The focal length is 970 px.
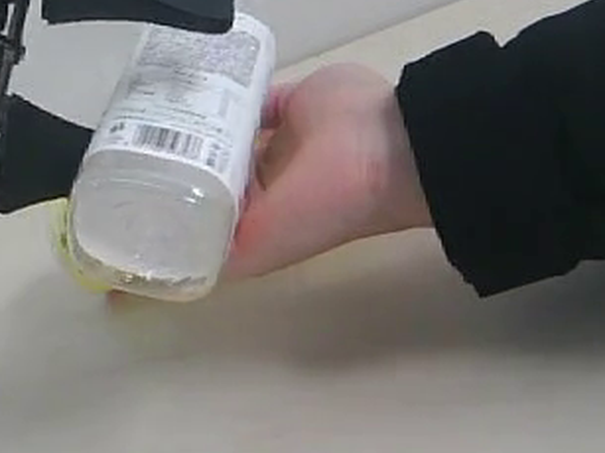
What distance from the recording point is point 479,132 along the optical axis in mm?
344

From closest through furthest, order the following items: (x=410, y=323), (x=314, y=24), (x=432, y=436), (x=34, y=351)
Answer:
1. (x=432, y=436)
2. (x=410, y=323)
3. (x=34, y=351)
4. (x=314, y=24)

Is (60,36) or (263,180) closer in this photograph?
(263,180)

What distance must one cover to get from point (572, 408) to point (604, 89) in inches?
4.59

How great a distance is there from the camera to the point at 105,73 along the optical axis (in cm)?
73.6

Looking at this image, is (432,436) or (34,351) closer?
(432,436)

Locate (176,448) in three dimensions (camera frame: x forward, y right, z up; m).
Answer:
(0.440, -0.058, -0.102)

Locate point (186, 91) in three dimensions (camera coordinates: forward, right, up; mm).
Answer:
(365, -44, 51)

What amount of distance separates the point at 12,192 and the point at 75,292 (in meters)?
0.215

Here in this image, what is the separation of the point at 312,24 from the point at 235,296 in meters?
0.256

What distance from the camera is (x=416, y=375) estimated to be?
41.1 centimetres

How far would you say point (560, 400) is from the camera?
1.215 feet

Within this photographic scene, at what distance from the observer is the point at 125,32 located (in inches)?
28.04

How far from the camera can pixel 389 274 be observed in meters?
0.472

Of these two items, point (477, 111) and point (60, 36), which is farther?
point (60, 36)

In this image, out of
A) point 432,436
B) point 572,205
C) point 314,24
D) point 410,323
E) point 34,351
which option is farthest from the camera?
point 314,24

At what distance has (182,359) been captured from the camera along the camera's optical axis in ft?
1.611

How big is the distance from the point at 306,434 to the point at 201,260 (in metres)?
0.100

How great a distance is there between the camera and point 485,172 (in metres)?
0.344

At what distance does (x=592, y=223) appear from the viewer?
34.3 centimetres

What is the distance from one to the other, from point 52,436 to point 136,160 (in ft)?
0.691

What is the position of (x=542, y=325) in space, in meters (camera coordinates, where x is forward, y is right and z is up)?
(0.403, 0.096, -0.040)

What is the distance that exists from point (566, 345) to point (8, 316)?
362 millimetres
